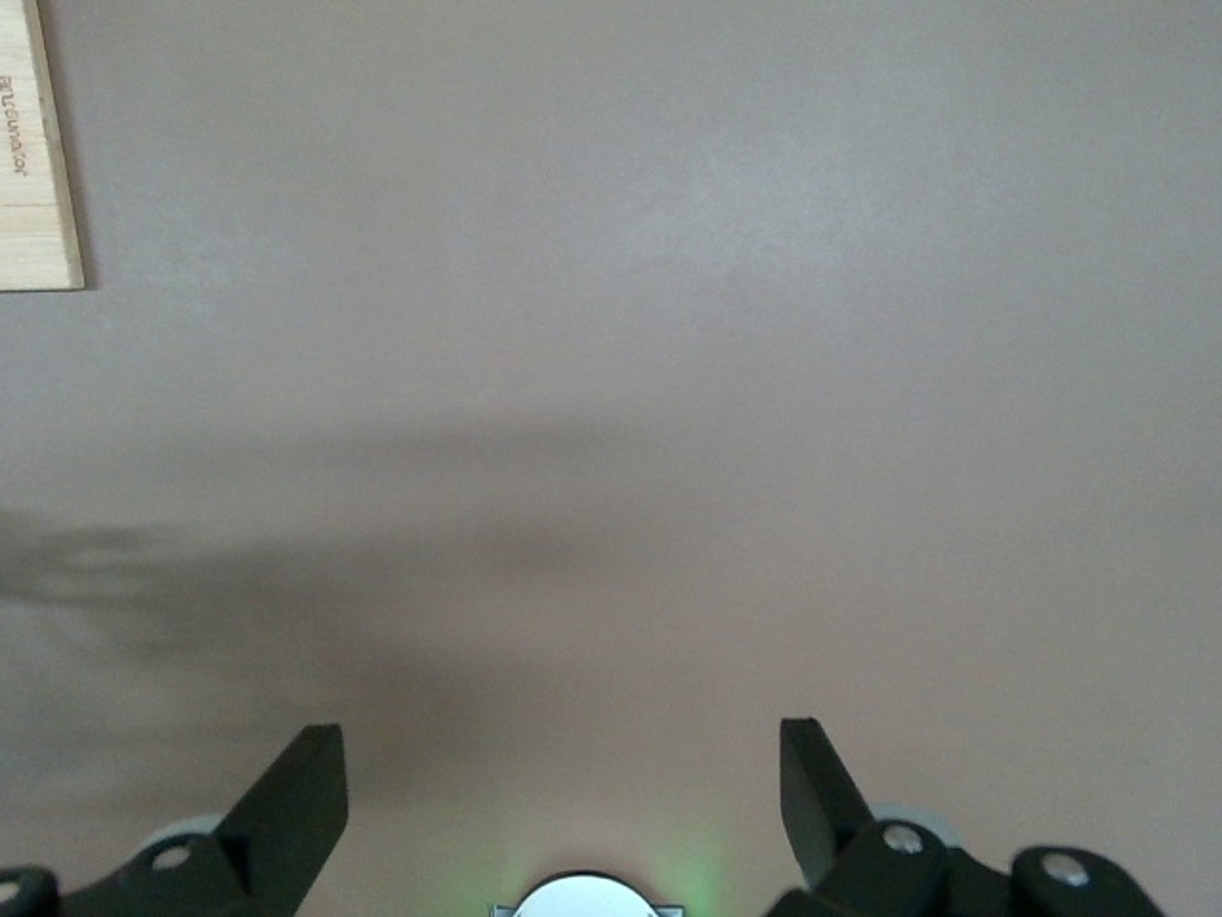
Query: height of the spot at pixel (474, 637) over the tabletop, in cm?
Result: 0.0
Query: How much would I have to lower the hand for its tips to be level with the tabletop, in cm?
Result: 45.5
